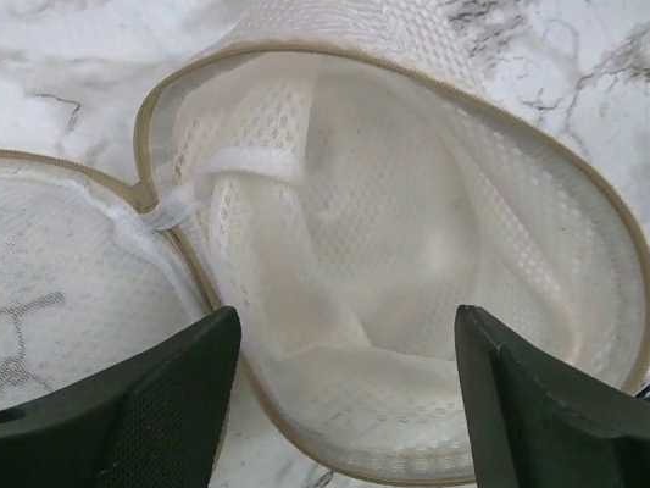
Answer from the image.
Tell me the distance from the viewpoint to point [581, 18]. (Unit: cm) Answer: It's roughly 31.7 cm from the lens.
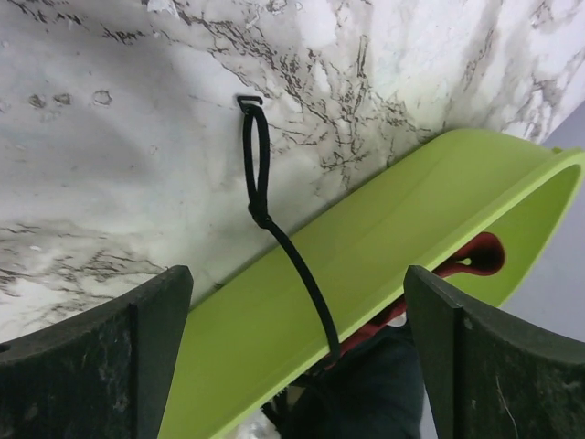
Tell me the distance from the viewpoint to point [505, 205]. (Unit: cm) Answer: It's roughly 19.9 cm from the lens.
